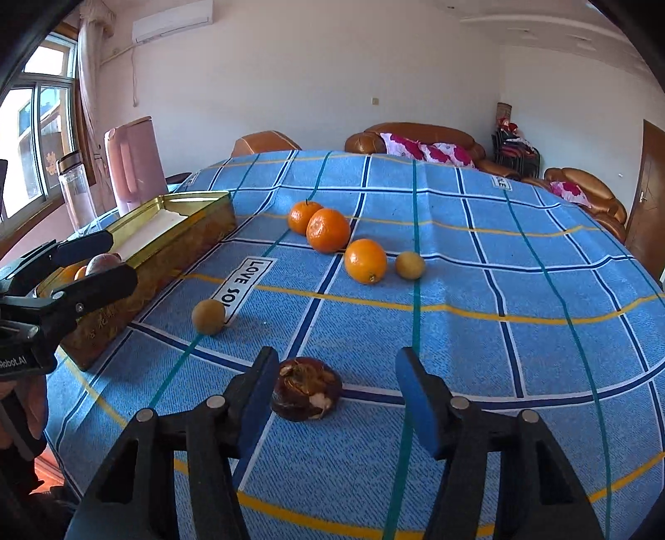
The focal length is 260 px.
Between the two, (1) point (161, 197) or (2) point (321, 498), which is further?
(1) point (161, 197)

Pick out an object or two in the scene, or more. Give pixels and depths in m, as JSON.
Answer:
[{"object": "small tan fruit", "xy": [209, 317], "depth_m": 0.167}, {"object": "blue checked cloth", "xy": [457, 270], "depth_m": 0.228}, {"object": "dark brown fruit", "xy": [306, 389], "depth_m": 0.120}, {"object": "desk", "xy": [520, 332], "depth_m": 0.161}]

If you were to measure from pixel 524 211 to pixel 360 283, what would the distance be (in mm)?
301

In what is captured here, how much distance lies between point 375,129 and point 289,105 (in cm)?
96.4

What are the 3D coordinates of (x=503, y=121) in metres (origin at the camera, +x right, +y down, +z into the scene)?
(2.558, -2.513, 2.648)

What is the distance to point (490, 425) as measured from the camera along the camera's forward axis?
61mm

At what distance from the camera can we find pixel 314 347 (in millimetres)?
165

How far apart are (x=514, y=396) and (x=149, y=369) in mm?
254

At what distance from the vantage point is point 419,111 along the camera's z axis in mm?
2533

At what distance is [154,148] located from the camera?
0.396 m

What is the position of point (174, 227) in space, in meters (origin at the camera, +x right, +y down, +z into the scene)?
(-0.169, -0.062, 0.225)

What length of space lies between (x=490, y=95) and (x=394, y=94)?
196.3 centimetres

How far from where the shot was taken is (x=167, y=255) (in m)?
0.223

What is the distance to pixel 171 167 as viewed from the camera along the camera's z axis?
1938 millimetres

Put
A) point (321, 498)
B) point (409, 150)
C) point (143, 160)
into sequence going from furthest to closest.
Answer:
1. point (409, 150)
2. point (143, 160)
3. point (321, 498)

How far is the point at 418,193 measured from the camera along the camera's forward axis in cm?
34.9

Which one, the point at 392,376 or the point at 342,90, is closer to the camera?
the point at 392,376

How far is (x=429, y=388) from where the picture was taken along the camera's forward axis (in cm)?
8.0
